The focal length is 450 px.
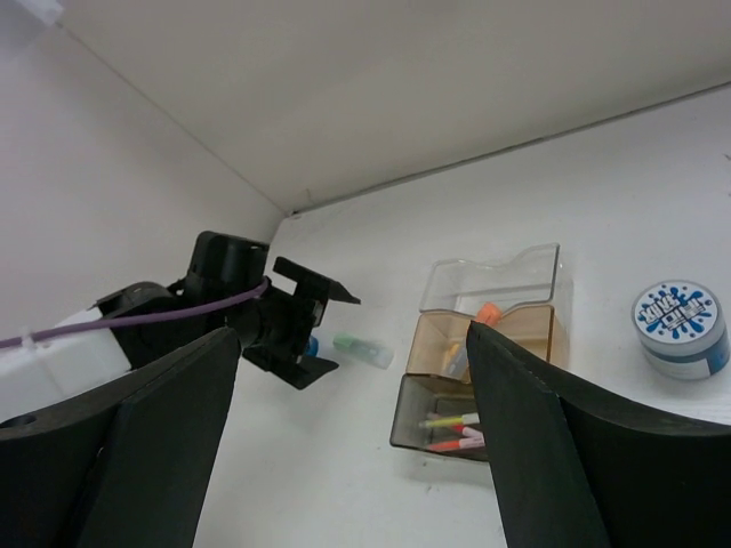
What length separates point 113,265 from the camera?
2.706ft

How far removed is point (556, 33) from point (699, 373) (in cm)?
44.1

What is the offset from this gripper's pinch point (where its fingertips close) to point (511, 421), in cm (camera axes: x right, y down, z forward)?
(3.8, 1.4, -4.5)

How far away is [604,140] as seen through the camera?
0.610m

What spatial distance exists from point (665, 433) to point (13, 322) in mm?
880

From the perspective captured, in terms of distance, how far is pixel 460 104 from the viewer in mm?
710

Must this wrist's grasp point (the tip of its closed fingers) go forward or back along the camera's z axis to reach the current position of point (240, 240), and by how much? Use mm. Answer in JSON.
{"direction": "forward", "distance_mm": 302}

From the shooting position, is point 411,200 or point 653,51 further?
point 411,200

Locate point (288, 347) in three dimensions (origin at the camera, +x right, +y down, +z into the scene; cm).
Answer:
(-9.4, 8.3, 53.4)

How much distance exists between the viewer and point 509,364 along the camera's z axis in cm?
10.4

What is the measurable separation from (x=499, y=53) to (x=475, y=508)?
572 mm

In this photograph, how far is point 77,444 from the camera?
0.223 ft

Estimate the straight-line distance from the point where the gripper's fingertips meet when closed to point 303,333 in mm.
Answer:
395

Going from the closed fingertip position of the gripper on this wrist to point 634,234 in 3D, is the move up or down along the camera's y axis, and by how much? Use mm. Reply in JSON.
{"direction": "up", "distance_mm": 68}

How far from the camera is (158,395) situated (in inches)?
3.67

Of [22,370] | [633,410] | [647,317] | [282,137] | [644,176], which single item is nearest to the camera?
[633,410]

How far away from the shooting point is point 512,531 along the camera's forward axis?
0.104 metres

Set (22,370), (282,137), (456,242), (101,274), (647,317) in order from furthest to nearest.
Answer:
(282,137), (101,274), (456,242), (647,317), (22,370)

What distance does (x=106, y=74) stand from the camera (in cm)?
86.2

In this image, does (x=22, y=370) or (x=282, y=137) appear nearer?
(x=22, y=370)

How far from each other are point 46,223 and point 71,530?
856 millimetres

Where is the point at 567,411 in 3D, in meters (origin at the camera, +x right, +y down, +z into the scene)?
(0.035, 0.023, 0.078)

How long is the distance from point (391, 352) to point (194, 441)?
52.6 cm

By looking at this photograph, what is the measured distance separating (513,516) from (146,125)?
1.006 m

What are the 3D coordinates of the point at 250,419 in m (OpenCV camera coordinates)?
(-0.191, 0.232, 0.735)

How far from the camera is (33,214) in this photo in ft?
2.436

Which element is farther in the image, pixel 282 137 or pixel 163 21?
pixel 282 137
